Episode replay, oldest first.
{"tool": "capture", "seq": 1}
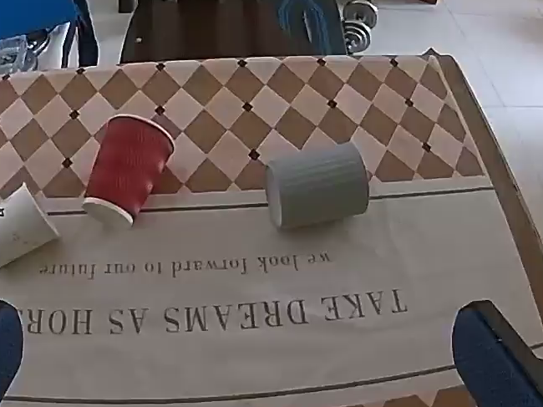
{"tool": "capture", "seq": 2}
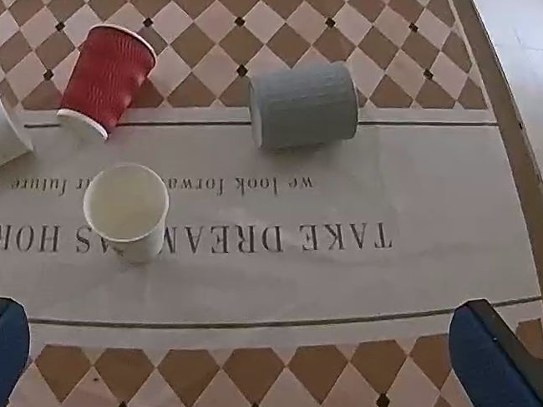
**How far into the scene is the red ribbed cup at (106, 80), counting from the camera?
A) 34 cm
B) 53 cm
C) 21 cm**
B

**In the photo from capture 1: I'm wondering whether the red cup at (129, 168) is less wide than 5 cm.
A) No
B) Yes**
A

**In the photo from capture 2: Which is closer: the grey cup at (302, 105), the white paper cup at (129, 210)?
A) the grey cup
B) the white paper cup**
B

